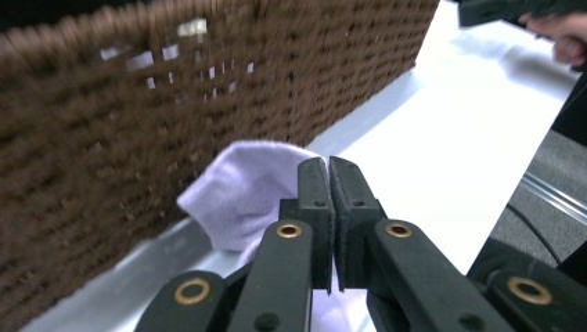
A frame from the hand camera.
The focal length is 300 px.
Looking at the spot at (314, 33) and the spot at (301, 122), the one further back is the spot at (301, 122).
The depth of the spot at (482, 118) exceeds that of the cloth at (242, 198) by 5 inches.
The spot at (486, 223) is at a depth of 8 inches.
Of the spot at (237, 230) and the spot at (133, 177), the one nearer the lens is the spot at (133, 177).
The depth of the spot at (87, 288) is 6 inches.
